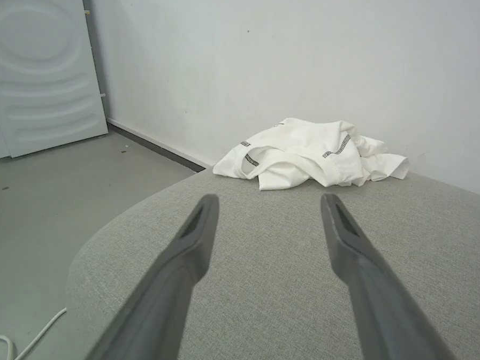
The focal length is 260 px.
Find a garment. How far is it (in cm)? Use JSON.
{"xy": [312, 154], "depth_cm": 39.4}
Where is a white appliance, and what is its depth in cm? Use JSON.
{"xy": [29, 63], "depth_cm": 104.0}
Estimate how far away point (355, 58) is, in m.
0.63
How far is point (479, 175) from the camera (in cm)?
57.1
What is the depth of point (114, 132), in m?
1.51
